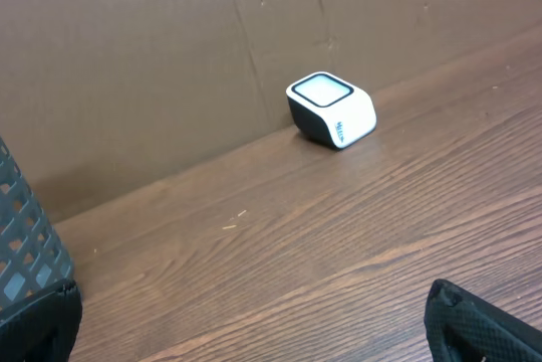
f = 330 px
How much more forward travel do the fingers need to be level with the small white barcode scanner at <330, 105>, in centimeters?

41.6 centimeters.

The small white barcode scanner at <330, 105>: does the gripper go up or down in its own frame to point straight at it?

Down.

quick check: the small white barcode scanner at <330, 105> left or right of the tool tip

Right.

